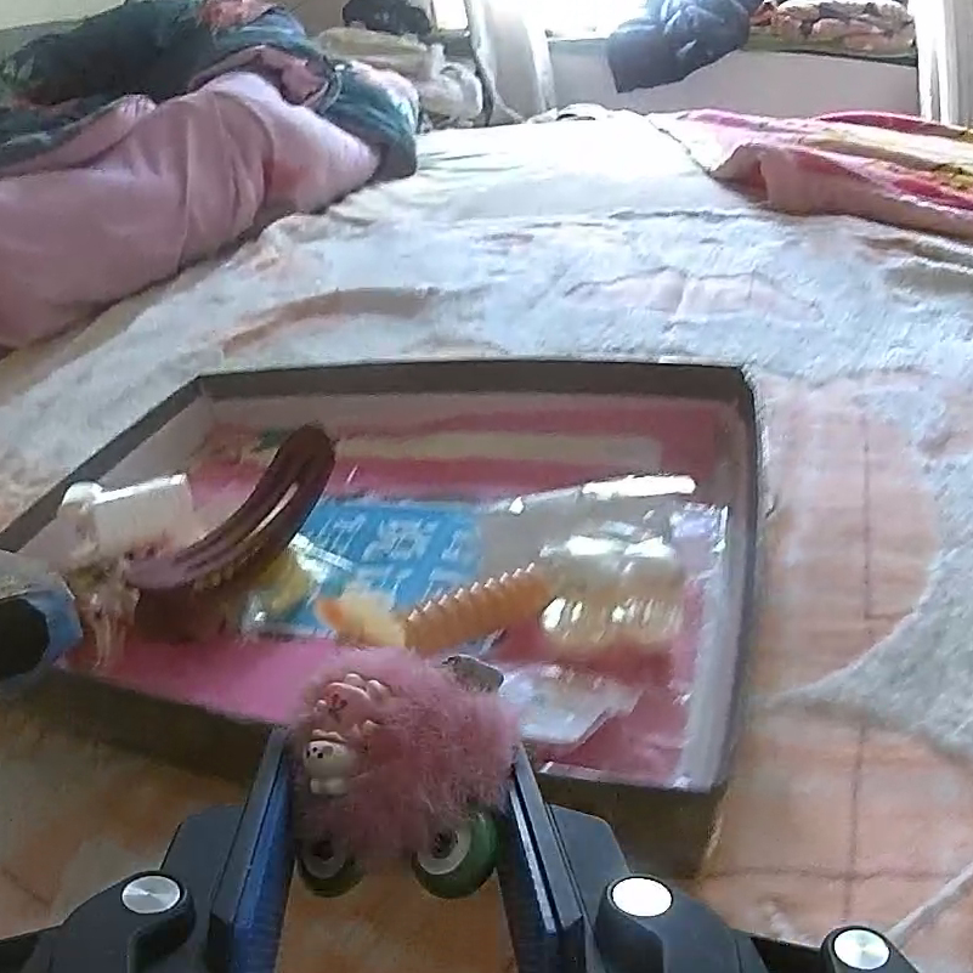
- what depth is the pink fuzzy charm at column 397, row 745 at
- 10.4 cm.
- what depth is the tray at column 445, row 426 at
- 36.7 cm.
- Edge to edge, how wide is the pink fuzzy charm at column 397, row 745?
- 3.2 cm.
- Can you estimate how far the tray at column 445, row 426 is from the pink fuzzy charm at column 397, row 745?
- 28.1 cm.
